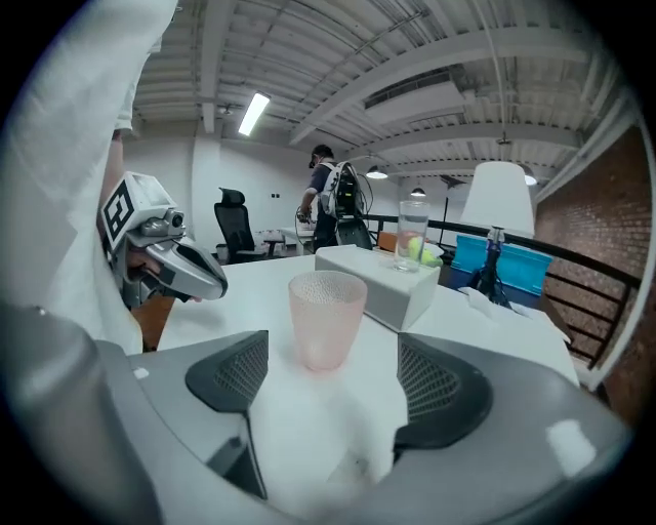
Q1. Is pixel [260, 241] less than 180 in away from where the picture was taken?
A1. Yes.

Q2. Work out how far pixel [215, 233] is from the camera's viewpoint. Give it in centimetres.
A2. 291.6 cm.

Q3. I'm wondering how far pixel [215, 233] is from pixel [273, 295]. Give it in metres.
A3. 3.601 m.

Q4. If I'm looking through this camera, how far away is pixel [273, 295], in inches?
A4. 12.0 in.

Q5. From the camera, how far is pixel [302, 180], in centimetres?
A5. 383.2 cm.

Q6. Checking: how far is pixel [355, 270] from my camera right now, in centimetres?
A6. 27.6 cm.

